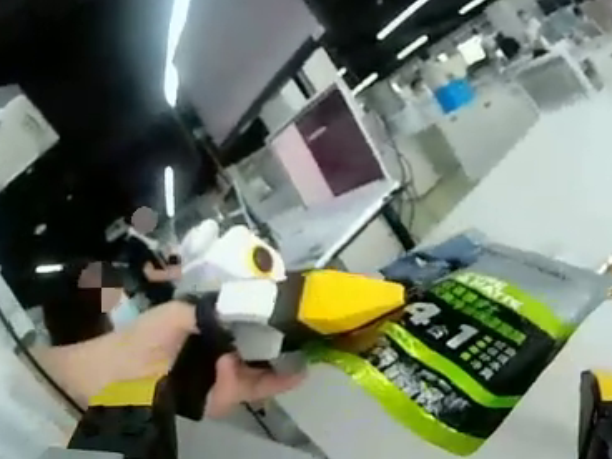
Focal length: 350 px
Say the depth of the green-and-black printed flat sachet at (456, 355). No need to be exact.
Measured from the camera, the green-and-black printed flat sachet at (456, 355) is 12 centimetres away.

Need depth of pixel (133, 57) from the camera. No need to be exact.
The camera is separated from pixel (133, 57) by 244 centimetres.

When you look at this photo, can you tell me which of the two, pixel (474, 348) or pixel (464, 165), is positioned farther away from the camera that took it?
Depth comparison of pixel (474, 348) and pixel (464, 165): the farther is pixel (464, 165).

